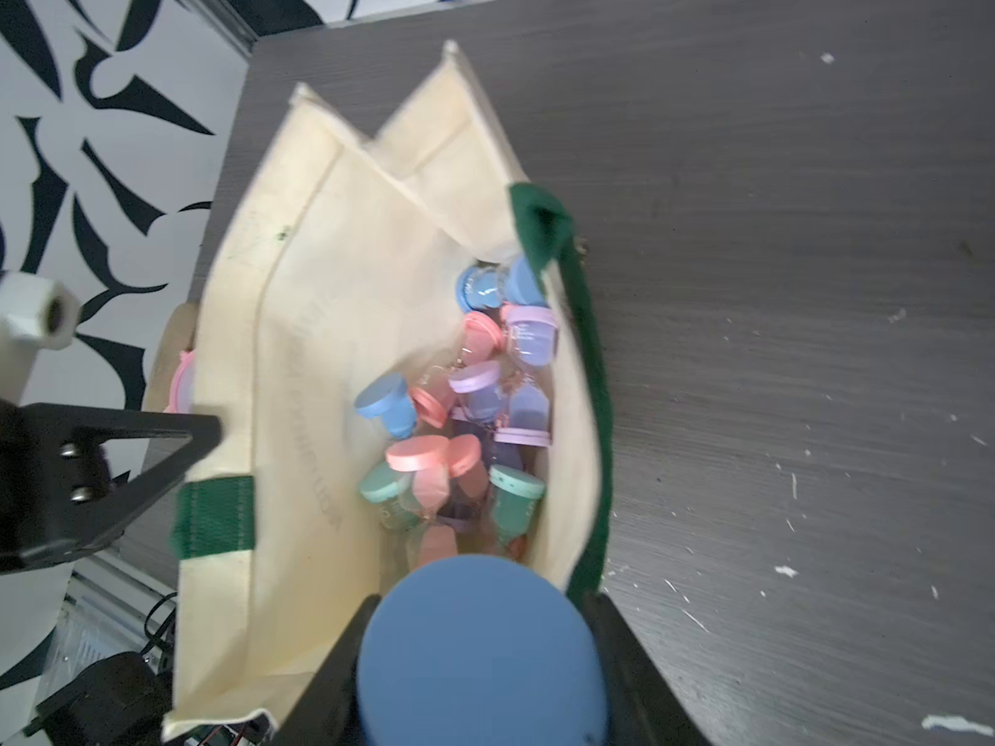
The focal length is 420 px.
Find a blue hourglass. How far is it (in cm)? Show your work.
Position in the image: (477, 679)
Edges: (360, 650), (596, 650)
Apparent span = 596 - 360 = 236 px
Real span ≈ 4.1 cm
Depth = focal length × real span / apparent span = 420 × 4.1 / 236 = 7.3 cm
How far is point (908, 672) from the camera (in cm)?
27.0
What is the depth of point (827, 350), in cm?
31.3
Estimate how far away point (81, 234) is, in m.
0.523
